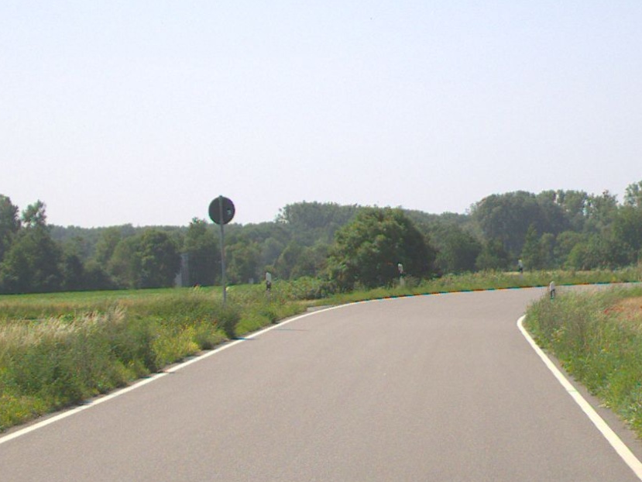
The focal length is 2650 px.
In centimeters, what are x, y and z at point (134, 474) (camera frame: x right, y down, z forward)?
(-138, 172, 1978)

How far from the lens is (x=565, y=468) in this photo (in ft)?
65.4

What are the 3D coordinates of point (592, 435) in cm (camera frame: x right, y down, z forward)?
(242, 172, 2364)

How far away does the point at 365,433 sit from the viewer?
23983 mm

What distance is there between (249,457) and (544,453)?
2363 mm

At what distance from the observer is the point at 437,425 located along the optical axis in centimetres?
2500

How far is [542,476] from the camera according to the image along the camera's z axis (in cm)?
1926

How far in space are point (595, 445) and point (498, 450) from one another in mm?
996

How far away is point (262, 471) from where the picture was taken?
19.6 m

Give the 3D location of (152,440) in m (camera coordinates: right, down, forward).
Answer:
(-1.47, 1.73, 23.35)

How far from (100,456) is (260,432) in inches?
124

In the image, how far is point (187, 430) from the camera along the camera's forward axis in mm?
24413

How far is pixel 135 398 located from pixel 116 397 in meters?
0.47

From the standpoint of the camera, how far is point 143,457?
70.1 ft

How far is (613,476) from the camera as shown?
63.0 feet

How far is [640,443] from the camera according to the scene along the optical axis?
22.6 m
